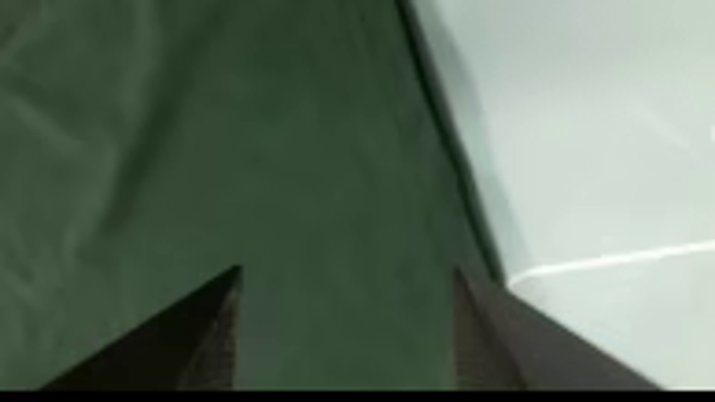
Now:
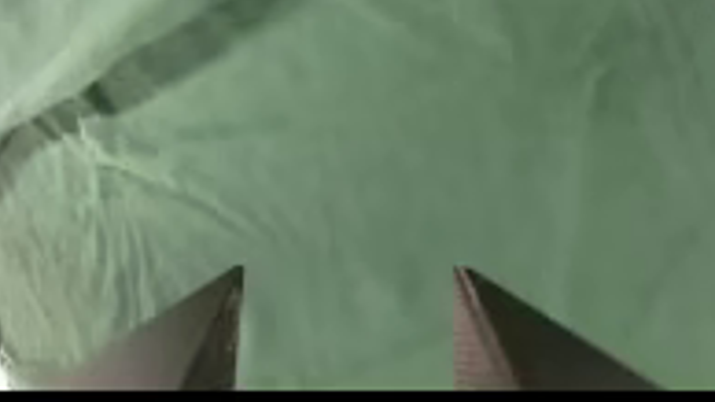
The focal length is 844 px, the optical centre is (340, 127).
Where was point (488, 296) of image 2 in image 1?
on the gripper
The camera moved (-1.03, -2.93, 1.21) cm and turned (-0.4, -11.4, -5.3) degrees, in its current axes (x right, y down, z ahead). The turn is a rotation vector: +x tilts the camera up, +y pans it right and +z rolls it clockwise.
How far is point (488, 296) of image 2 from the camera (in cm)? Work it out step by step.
Match in image 1: it moves with the camera, so can't triangulate
Depth by eye ≈ 17.4 cm
